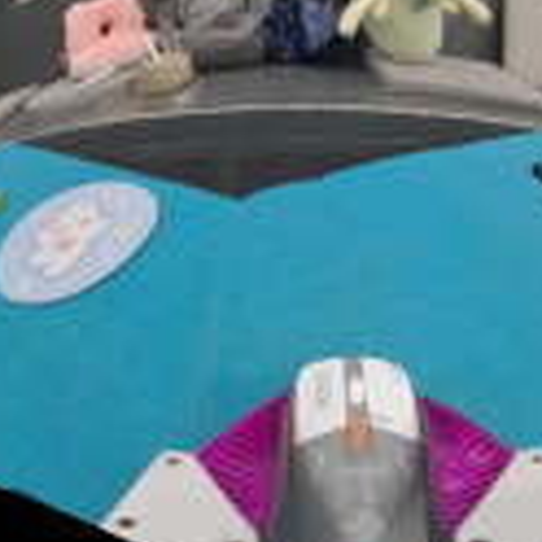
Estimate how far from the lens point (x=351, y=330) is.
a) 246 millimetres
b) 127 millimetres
a
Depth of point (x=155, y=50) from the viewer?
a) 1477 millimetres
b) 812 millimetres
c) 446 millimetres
b
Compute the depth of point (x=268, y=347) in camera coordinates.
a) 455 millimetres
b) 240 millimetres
b
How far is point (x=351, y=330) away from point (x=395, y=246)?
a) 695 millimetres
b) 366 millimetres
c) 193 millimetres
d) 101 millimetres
d
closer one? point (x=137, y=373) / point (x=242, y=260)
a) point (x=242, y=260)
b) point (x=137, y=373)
b
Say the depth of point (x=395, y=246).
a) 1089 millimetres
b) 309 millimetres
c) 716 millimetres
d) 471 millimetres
b
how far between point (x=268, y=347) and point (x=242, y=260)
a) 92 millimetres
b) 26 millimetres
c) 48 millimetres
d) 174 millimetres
a
